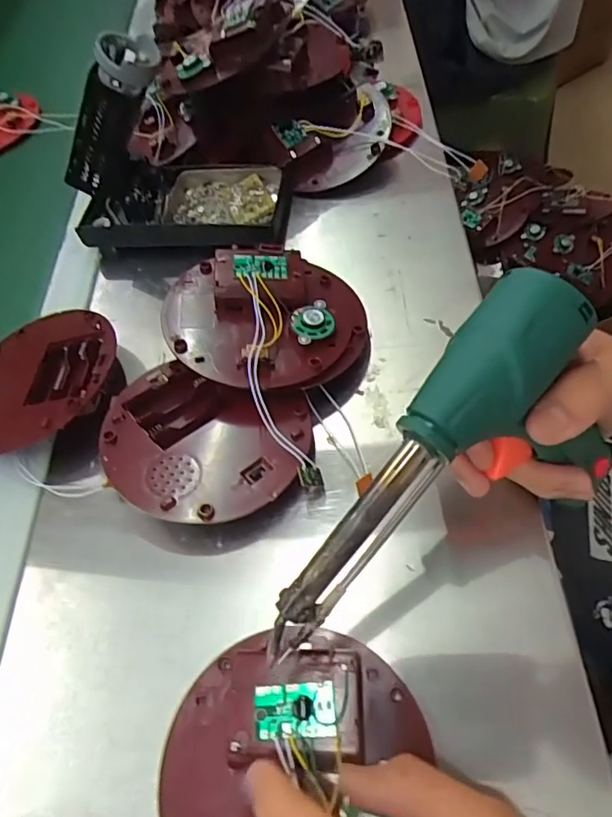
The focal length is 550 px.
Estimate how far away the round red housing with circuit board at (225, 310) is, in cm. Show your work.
Edges: (161, 320), (367, 320)
True size ≈ 13.5 cm
Size in the image = 367 − 161 = 206 px
Distance from the camera = focal length × true size / size in the image = 550 × 13.5 / 206 = 36.0 cm
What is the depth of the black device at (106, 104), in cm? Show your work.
Edges: (128, 35), (92, 196)
True size ≈ 11.7 cm
Size in the image = √((128 − 92)² + (196 − 35)²) = 165 px
Distance from the camera = focal length × true size / size in the image = 550 × 11.7 / 165 = 39.0 cm
